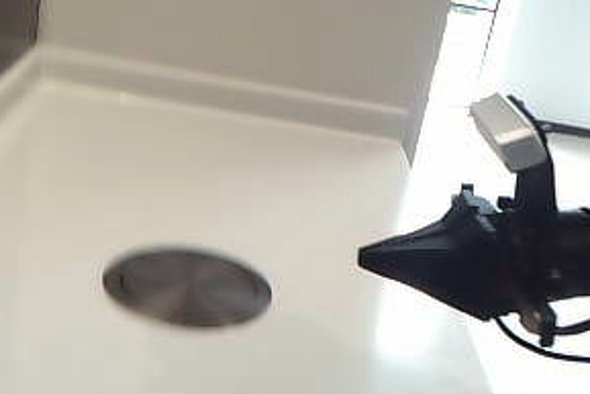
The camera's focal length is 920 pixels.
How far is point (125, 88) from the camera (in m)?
1.449
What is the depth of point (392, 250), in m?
0.577
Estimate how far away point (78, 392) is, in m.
0.732
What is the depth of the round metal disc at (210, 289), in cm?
90.3
